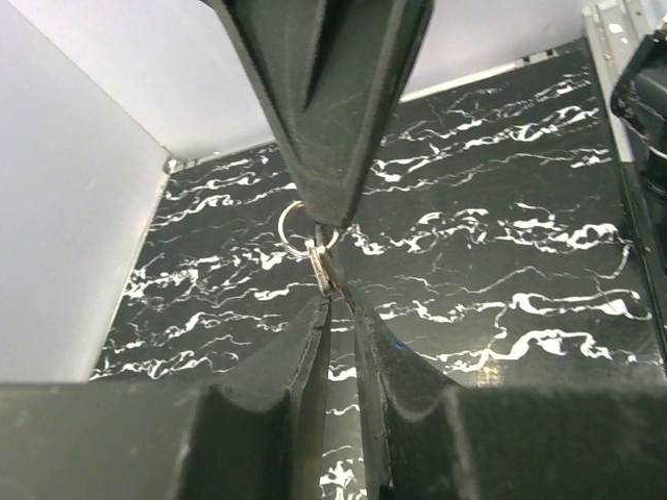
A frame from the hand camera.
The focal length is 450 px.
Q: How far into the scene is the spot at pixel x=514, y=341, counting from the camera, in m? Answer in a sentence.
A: The spot at pixel x=514, y=341 is at a depth of 0.405 meters.
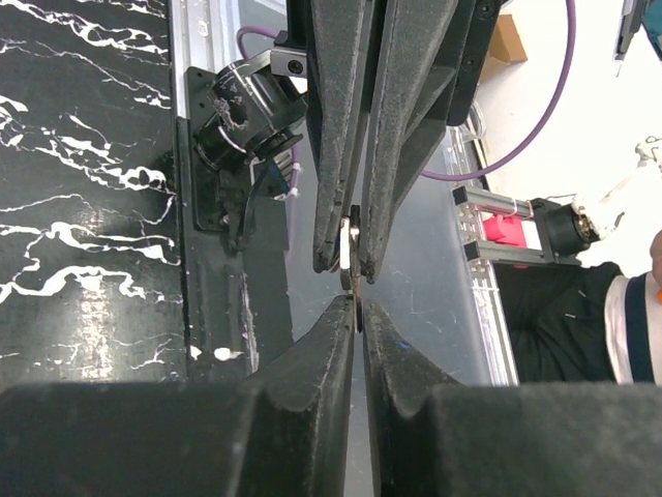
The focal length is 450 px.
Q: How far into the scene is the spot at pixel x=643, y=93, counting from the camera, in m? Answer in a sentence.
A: The spot at pixel x=643, y=93 is at a depth of 1.927 meters.
